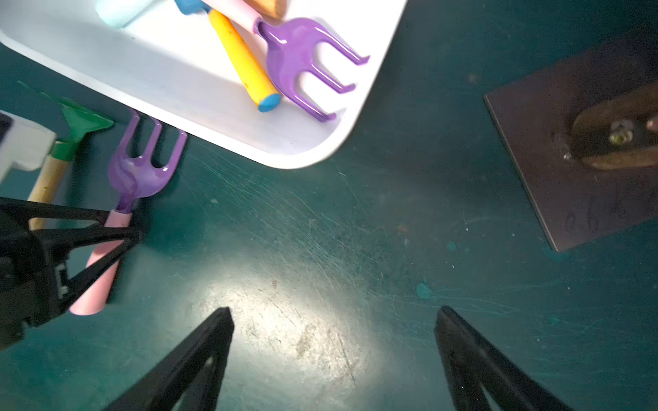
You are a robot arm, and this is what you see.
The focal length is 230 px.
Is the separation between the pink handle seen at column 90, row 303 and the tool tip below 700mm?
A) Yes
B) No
A
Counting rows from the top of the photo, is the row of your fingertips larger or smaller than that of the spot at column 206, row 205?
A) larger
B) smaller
A
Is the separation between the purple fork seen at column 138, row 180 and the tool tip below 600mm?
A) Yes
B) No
A
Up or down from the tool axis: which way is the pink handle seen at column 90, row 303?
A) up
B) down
B
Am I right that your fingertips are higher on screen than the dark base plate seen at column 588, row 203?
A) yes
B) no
B
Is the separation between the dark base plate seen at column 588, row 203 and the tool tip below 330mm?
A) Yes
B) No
A
